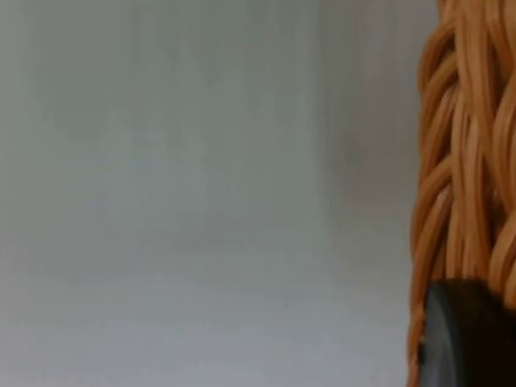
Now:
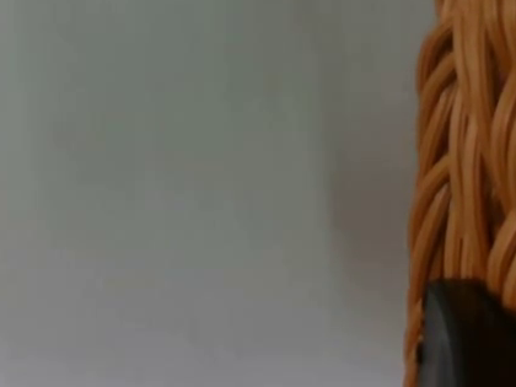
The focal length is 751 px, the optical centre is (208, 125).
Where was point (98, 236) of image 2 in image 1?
[226, 80]
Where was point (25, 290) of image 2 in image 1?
[164, 126]
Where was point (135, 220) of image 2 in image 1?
[258, 66]
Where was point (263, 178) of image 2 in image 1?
[371, 31]
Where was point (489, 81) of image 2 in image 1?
moved
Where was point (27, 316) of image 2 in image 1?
[166, 149]
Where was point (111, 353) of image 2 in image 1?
[236, 186]
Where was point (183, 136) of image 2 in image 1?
out of view
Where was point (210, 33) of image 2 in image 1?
out of view
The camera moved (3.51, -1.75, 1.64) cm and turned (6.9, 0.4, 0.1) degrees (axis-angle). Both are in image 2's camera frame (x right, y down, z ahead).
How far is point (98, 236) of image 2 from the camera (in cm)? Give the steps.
In image 1: (226, 80)
Lens distortion: small
With the camera's turn undone = (226, 80) rotated by (-6.9, -0.4, -0.1) degrees = (221, 171)
Disparity in x = 221 - 98 = 123 px
Pixels from centre = 221 - 208 = 13 px
Depth = (focal length * move right - pixels from centre * move ahead) / disparity = (751 * 3.51 - 13 * 1.64) / 123 = (2636.01 - 21.32) / 123 = 2614.69 / 123 = 21.3 cm
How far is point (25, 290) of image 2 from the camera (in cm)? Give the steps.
In image 1: (164, 126)
Lens distortion: small
With the camera's turn undone = (164, 126) rotated by (-6.9, -0.4, -0.1) degrees = (158, 217)
Disparity in x = 158 - 25 = 133 px
Pixels from centre = 158 - 208 = -50 px
Depth = (focal length * move right - pixels from centre * move ahead) / disparity = (751 * 3.51 - (-50) * 1.64) / 133 = (2636.01 - (-82)) / 133 = 2718.01 / 133 = 20.4 cm
